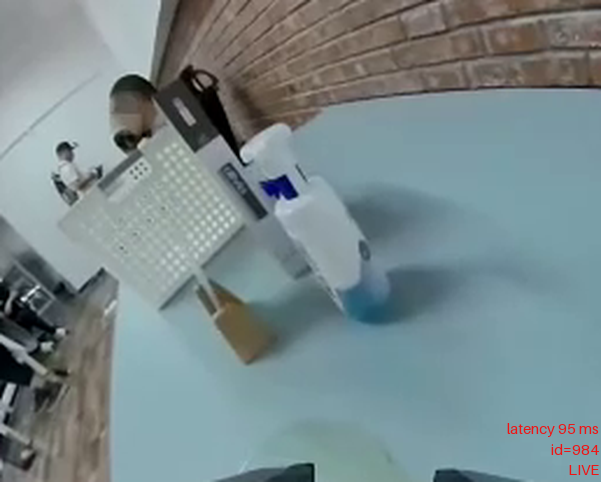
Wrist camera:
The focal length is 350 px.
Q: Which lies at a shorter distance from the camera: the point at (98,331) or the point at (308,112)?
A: point at (308,112)
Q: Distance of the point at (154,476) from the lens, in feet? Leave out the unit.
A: 1.0
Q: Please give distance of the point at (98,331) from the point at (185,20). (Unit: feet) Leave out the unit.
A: 9.3
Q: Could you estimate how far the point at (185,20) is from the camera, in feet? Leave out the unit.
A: 5.7
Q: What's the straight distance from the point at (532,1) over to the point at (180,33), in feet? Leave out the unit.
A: 6.8
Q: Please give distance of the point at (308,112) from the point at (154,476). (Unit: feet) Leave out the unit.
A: 4.1
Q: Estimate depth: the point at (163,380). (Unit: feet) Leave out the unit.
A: 1.4
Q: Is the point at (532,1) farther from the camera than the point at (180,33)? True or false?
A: False
